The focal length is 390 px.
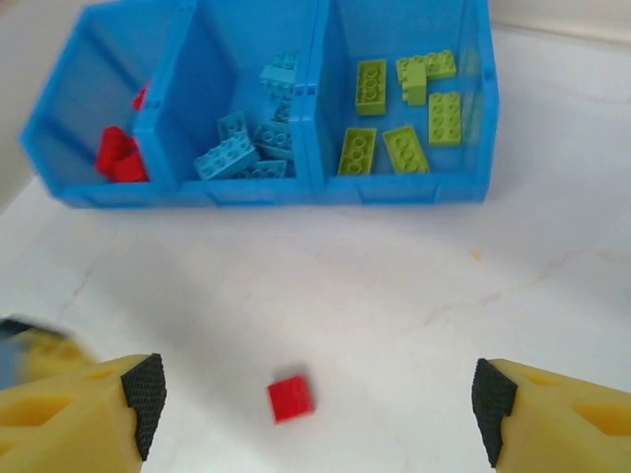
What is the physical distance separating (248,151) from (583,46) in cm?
38.1

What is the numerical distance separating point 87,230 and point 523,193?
49.1 cm

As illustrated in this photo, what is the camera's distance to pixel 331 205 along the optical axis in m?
0.409

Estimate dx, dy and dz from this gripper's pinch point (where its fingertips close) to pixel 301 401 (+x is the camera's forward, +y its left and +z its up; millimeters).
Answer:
(228, 12, -104)

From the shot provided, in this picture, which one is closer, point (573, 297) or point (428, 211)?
point (573, 297)

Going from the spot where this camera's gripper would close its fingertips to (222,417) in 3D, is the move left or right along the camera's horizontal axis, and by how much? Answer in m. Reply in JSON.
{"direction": "left", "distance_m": 0.083}

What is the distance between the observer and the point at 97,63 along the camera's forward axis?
0.479 metres

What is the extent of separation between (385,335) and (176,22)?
1.282 ft

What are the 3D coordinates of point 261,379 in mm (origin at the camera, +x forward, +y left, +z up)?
(352, 47, -131)

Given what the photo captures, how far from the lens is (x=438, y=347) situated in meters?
0.330

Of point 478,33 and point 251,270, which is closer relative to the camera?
point 478,33

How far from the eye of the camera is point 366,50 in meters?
0.466

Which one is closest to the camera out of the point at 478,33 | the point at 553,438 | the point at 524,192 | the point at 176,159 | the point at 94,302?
the point at 553,438

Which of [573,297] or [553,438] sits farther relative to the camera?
[573,297]

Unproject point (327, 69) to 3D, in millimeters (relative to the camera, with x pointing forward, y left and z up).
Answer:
(366, -14, 159)

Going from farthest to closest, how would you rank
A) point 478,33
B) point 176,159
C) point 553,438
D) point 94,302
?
point 94,302, point 176,159, point 478,33, point 553,438

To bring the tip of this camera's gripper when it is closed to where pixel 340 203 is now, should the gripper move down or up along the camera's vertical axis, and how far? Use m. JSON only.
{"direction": "up", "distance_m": 0.066}

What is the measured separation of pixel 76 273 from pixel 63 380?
43.9 cm

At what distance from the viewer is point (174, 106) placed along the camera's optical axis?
0.391 meters

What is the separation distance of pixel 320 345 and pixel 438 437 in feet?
0.393

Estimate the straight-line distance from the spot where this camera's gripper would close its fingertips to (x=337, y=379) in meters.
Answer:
0.261

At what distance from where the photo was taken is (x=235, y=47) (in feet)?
1.598

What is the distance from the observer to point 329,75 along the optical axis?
375mm

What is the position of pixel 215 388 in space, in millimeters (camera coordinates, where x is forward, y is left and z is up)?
(358, 91, -141)

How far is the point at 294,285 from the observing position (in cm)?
38.2

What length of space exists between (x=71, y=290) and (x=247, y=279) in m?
0.216

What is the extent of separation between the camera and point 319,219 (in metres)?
0.406
